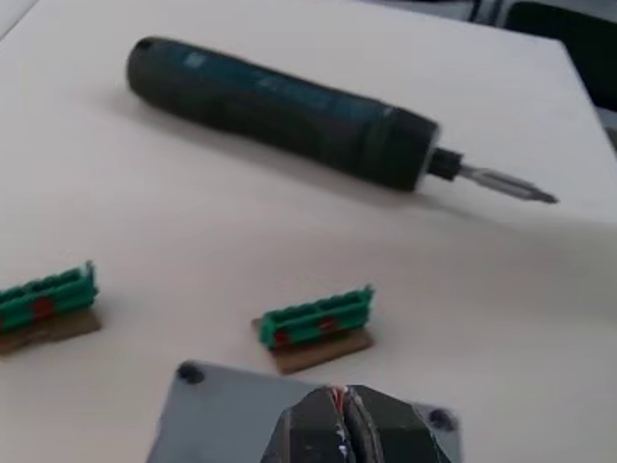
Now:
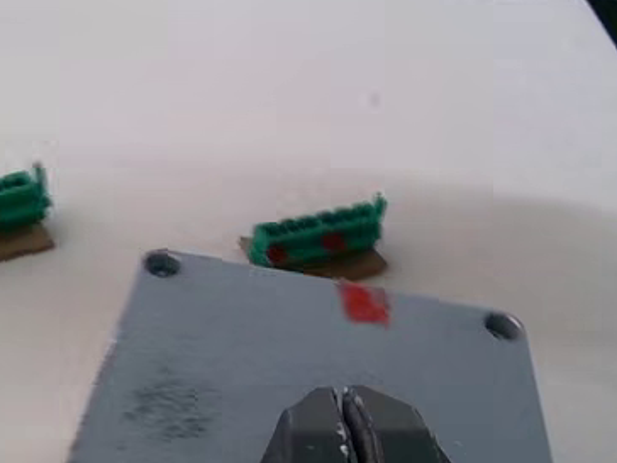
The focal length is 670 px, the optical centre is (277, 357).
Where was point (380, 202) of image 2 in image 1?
[369, 291]
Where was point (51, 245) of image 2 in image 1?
[99, 326]
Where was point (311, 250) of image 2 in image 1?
[309, 331]
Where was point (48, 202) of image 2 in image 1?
[96, 291]
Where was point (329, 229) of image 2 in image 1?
[325, 315]
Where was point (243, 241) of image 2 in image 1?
[254, 323]
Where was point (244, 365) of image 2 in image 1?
[249, 453]
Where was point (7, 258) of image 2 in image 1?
[65, 339]
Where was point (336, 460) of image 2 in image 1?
on the gripper
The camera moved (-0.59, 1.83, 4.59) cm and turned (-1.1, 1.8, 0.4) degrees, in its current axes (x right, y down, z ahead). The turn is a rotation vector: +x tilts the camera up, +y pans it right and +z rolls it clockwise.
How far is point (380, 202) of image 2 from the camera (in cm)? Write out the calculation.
Match in image 1: (369, 291)
Lens distortion: small
Corrected for the turn = (369, 291) rotated by (1.1, -1.8, -0.4) degrees = (347, 278)
Shift in y = 278 - 202 = 76 px
Pixels from centre = 278 - 357 = -79 px
Depth = (focal length * move down - pixels from centre * move ahead) / shift = (670 * 1.83 - (-79) * 4.59) / 76 = (1226.1 - (-362.61)) / 76 = 1588.71 / 76 = 20.9 cm
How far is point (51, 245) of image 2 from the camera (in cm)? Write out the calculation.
Match in image 1: (99, 326)
Lens distortion: small
Corrected for the turn = (99, 326) rotated by (1.1, -1.8, -0.4) degrees = (76, 314)
Shift in y = 314 - 245 = 69 px
Pixels from centre = 314 - 357 = -43 px
Depth = (focal length * move down - pixels from centre * move ahead) / shift = (670 * 1.83 - (-43) * 4.59) / 69 = (1226.1 - (-197.37)) / 69 = 1423.47 / 69 = 20.6 cm
